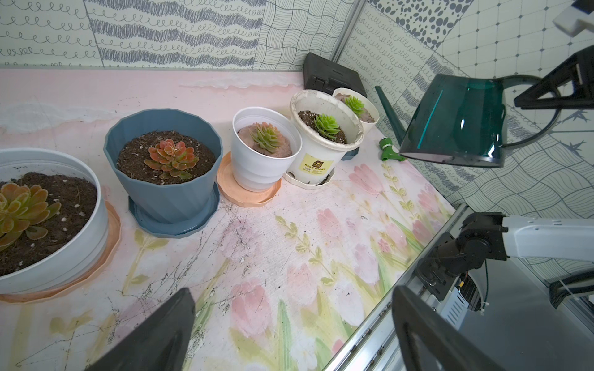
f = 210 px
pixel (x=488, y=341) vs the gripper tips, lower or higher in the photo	Lower
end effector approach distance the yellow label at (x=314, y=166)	35 cm
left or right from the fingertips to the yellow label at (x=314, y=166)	Right
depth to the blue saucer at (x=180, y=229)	34 cm
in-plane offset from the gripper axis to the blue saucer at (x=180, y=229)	18 cm left, 13 cm down
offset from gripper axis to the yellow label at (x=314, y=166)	5 cm right, 9 cm down
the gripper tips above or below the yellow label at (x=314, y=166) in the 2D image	Below
